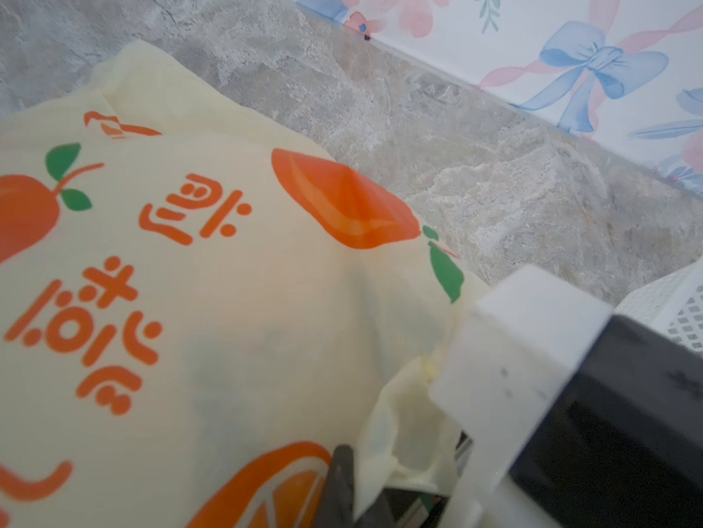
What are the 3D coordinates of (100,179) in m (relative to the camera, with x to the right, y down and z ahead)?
(-0.100, -0.032, 0.136)

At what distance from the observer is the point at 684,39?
34.4 cm

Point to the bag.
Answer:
(217, 299)

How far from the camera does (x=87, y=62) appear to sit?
26.1cm

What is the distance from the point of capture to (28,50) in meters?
0.249

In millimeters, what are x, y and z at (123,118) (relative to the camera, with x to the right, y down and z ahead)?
(-129, -77, 193)

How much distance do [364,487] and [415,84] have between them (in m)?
0.380

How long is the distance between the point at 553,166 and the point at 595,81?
99 mm

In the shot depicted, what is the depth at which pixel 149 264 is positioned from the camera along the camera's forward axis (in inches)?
4.53

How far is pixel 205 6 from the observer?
30.5 cm

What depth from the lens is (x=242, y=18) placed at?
0.315 metres

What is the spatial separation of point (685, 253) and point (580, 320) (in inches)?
23.68

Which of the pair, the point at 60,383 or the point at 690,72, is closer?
the point at 60,383

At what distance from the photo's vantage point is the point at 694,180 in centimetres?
52.3

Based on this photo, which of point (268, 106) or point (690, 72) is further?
point (690, 72)

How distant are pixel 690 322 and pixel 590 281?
0.136 metres

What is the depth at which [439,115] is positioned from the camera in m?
0.372

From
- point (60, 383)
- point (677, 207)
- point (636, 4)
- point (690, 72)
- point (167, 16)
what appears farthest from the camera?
point (677, 207)
